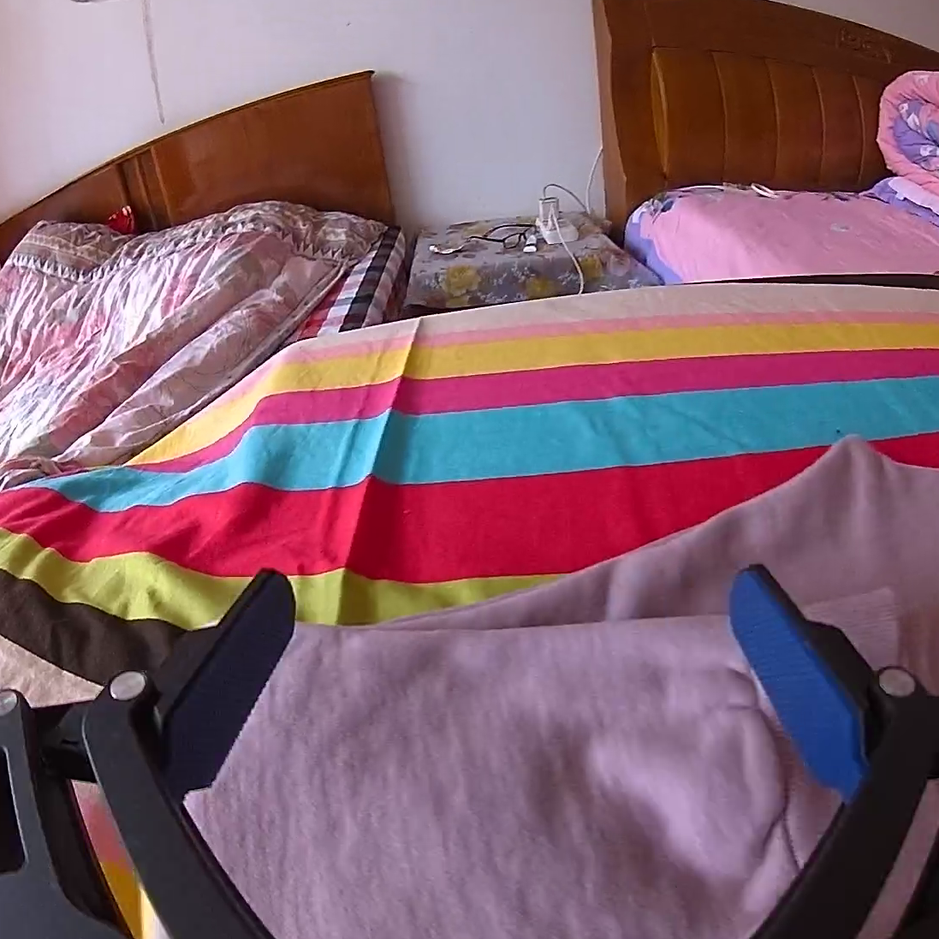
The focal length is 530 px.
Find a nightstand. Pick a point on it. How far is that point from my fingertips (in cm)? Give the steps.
Where the fingertips would meet: at (513, 562), depth ≈ 13.1 cm
Nightstand: at (475, 262), depth ≈ 117.1 cm
Ahead = object depth - fingertip depth = 117.1 - 13.1 = 104.0 cm
Right of the fingertips ≈ -8.8 cm
Down from the fingertips ≈ -40.7 cm
Distance = sqrt(ahead^2 + right^2 + down^2) = sqrt(104.0^2 + (-8.8)^2 + (-40.7)^2) = 112.0 cm
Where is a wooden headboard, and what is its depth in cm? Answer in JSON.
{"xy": [718, 88], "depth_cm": 113.9}
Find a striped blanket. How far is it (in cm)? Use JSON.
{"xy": [475, 454], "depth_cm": 30.7}
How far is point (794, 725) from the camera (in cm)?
7.4
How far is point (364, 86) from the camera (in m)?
1.149
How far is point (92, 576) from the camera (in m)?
0.241
